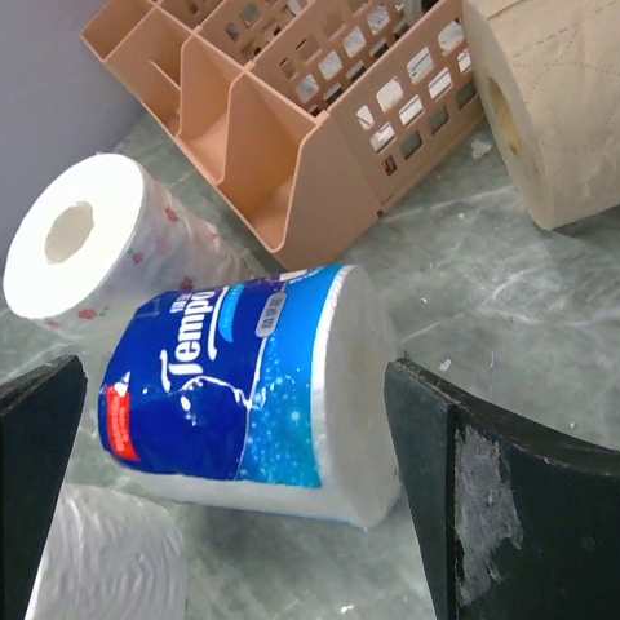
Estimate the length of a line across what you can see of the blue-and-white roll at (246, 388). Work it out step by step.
Real span ~ 9.6 cm
Edges: (245, 283), (249, 509)
Apparent span = sqrt((249 - 245)**2 + (509 - 283)**2) = 226 px
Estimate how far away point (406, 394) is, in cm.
13.5
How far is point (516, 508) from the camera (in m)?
0.080
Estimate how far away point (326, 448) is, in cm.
17.5
